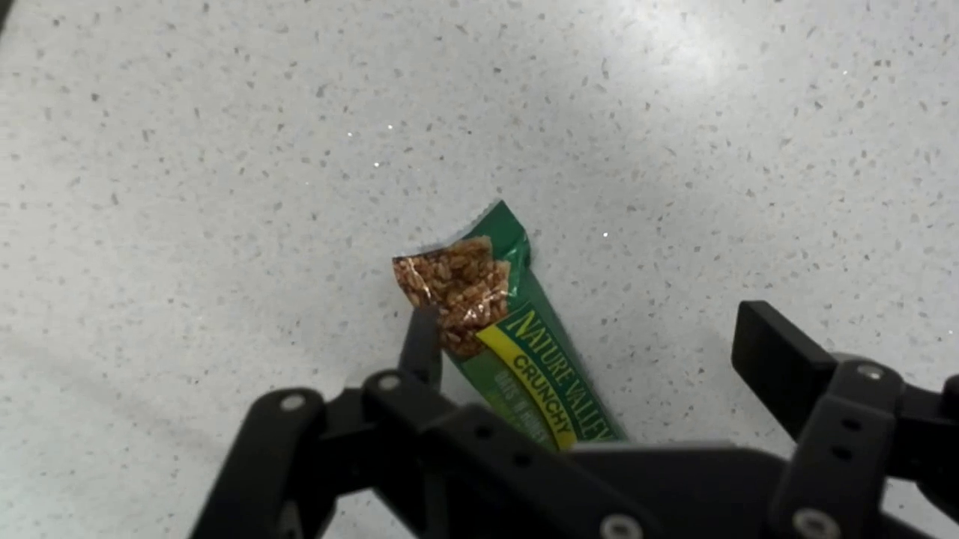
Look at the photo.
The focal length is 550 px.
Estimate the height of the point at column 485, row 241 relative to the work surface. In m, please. 0.016 metres
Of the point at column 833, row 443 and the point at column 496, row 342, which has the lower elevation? the point at column 496, row 342
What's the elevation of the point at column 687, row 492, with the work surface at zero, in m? 0.134 metres
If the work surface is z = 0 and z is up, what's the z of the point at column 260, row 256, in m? 0.000 metres
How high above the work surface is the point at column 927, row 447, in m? 0.113 metres
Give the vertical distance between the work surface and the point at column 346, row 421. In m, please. 0.109 metres
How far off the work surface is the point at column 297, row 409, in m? 0.114 metres
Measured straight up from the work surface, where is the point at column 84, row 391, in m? 0.000 metres
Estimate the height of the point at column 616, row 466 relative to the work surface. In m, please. 0.128 metres
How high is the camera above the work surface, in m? 0.208 metres
